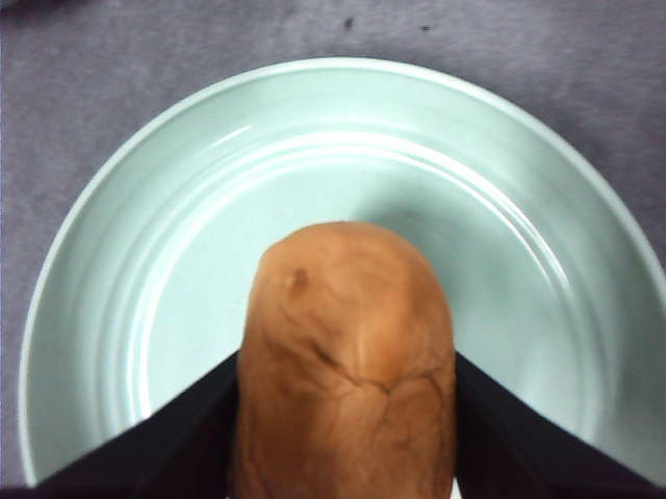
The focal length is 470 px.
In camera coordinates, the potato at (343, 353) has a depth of 9 cm.
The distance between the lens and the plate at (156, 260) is 17 cm.
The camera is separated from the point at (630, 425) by 13 cm.
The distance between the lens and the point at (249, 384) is 10 cm.
